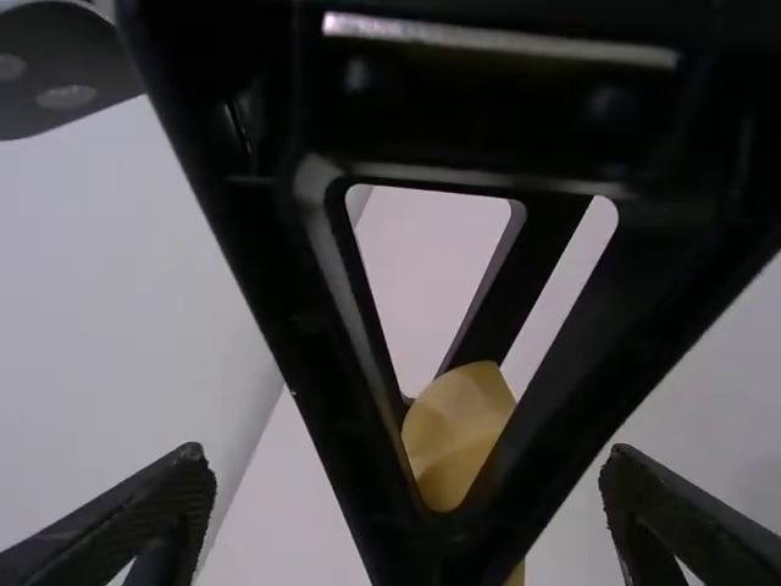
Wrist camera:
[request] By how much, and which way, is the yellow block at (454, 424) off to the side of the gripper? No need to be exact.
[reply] Should be 1 centimetre to the right.
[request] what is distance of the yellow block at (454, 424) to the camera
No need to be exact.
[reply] About 8 centimetres.
